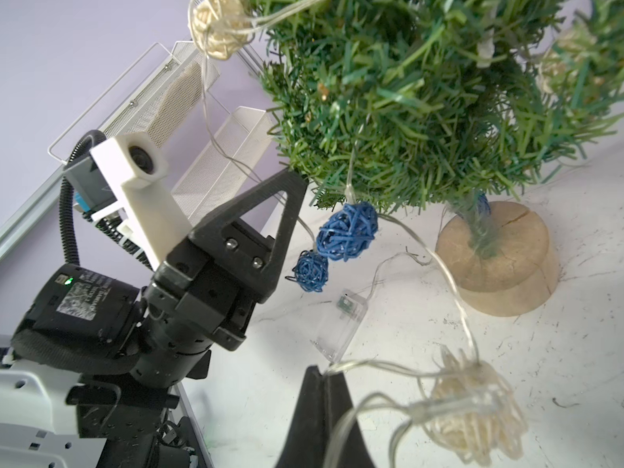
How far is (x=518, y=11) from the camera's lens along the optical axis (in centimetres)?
12.0

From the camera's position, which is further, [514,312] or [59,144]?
[59,144]

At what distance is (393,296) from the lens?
1.139 feet

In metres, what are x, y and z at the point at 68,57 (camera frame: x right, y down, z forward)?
(-0.480, -0.324, 0.536)

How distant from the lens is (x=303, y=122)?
0.451 feet

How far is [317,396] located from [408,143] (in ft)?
0.342

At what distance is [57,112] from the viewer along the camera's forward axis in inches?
21.00

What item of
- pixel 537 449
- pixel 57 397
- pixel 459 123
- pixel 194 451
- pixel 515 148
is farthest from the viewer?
pixel 194 451

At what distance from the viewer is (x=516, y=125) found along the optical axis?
0.134m

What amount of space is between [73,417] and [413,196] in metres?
0.317

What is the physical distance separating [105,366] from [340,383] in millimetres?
211

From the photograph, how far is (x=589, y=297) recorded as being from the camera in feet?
0.703

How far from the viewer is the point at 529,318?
23.6 centimetres

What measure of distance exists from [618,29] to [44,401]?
393 mm

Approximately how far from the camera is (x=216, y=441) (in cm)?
43.2

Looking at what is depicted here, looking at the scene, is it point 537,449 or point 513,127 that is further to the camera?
point 537,449

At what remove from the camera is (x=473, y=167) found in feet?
0.516

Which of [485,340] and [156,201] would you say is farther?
[485,340]

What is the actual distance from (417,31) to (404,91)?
25mm

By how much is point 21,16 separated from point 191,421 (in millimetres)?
756

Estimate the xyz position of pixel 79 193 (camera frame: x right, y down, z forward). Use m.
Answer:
(-0.153, -0.025, 0.181)

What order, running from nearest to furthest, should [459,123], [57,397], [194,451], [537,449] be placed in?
[459,123] → [537,449] → [57,397] → [194,451]

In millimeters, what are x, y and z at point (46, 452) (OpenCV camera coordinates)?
(-291, 224, 309)
